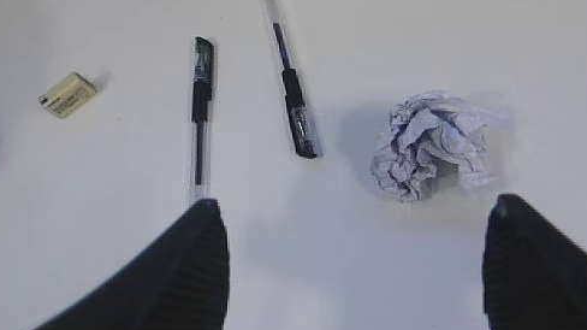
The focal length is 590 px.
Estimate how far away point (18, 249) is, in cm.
40.3
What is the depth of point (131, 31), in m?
0.46
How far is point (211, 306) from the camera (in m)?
0.11
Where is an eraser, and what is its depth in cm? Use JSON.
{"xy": [75, 89], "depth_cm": 42.9}
